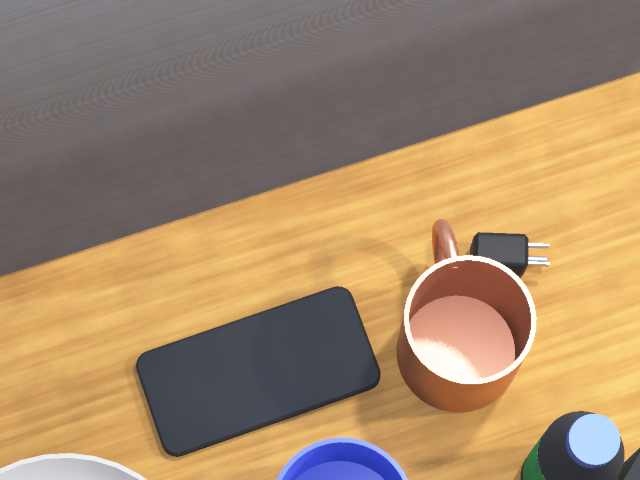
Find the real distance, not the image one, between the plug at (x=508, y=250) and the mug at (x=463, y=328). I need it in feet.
~0.2 feet.
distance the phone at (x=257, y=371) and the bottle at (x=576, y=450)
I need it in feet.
~0.8 feet.
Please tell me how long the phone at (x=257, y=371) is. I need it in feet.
~0.5 feet.
